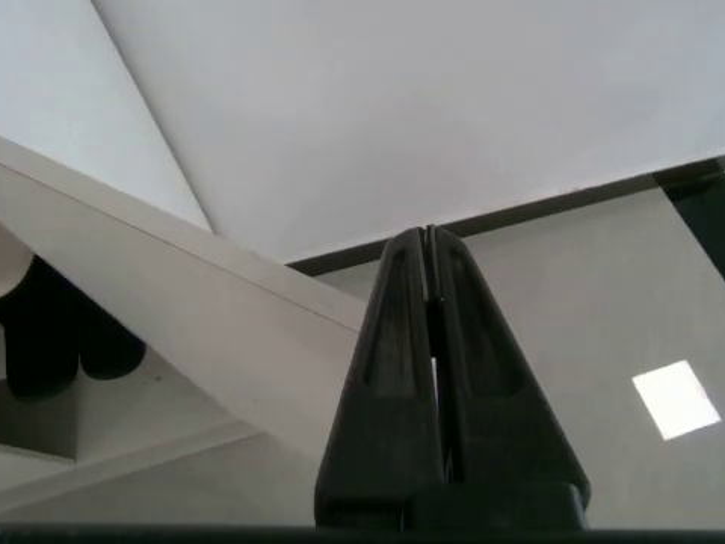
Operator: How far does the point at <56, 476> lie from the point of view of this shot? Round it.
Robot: 31in
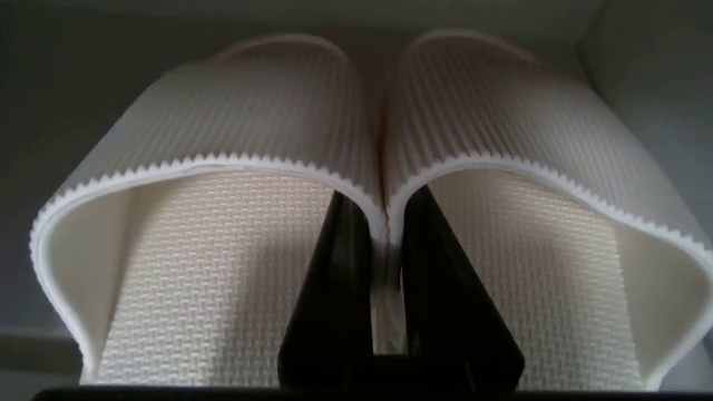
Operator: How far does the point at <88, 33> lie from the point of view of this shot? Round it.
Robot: 10in
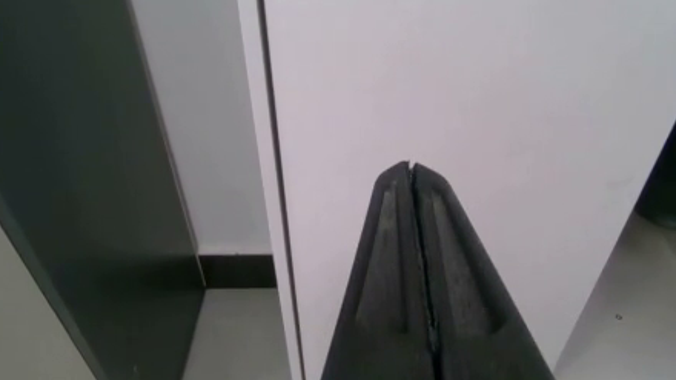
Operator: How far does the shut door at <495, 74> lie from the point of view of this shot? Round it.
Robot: 11in
